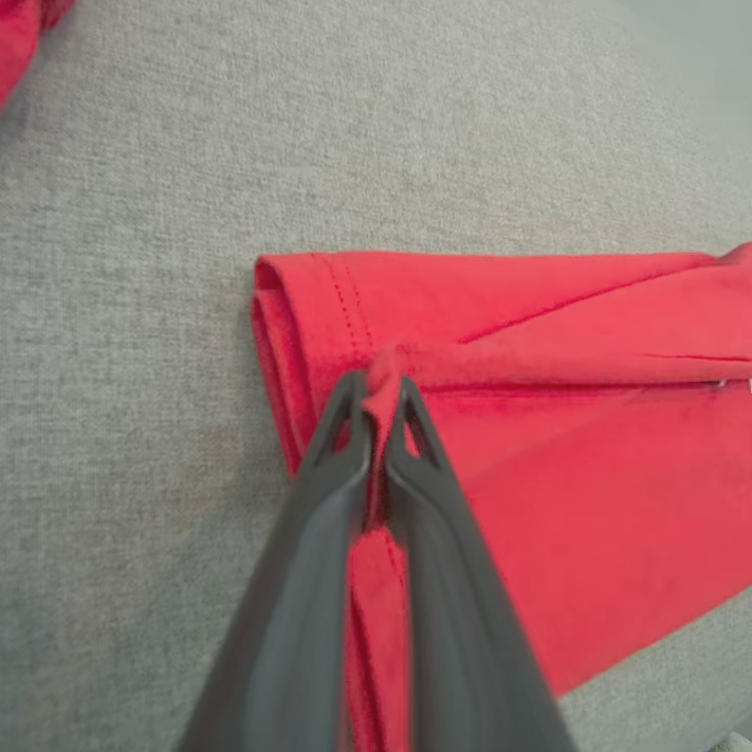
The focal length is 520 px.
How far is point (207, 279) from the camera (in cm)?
12.4
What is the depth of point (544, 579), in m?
0.154
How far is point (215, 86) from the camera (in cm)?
14.1
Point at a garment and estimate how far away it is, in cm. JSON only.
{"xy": [654, 479], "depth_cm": 18.8}
